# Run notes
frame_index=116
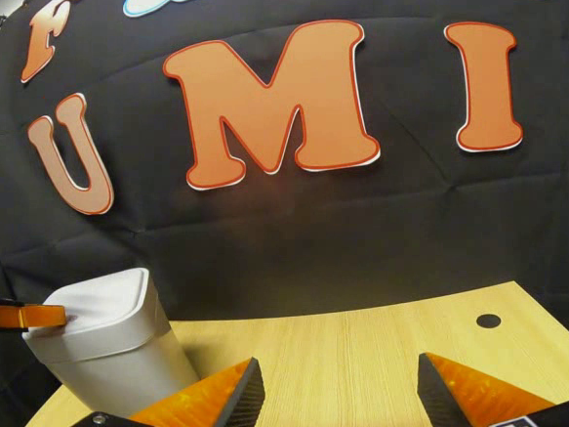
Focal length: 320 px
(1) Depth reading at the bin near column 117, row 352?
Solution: 349 millimetres
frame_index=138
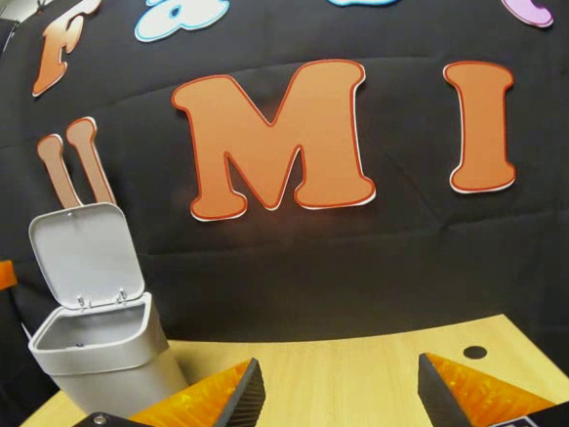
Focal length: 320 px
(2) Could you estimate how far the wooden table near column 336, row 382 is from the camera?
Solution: 524 millimetres
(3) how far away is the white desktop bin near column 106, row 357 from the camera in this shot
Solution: 353 millimetres
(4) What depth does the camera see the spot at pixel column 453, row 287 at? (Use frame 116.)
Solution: 633 millimetres
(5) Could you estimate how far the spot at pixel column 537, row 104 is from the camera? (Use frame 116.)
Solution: 470 millimetres
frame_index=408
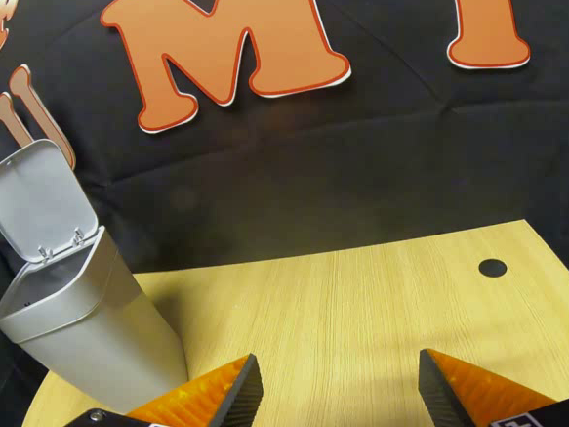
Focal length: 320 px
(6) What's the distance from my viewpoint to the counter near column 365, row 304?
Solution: 535 millimetres
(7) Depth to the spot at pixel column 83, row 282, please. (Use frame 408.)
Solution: 313 millimetres
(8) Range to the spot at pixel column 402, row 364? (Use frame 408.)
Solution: 404 millimetres
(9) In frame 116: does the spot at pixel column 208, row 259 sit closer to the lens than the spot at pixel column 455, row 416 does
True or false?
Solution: False
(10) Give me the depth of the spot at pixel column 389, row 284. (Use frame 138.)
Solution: 637 millimetres
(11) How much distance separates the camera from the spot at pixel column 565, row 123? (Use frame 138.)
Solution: 482 millimetres
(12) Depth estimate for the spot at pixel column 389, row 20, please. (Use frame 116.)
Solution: 467 millimetres
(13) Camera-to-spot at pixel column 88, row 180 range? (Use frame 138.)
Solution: 630 millimetres
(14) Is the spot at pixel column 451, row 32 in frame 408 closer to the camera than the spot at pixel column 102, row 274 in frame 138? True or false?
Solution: True
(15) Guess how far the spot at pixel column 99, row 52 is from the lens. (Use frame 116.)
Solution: 513 millimetres
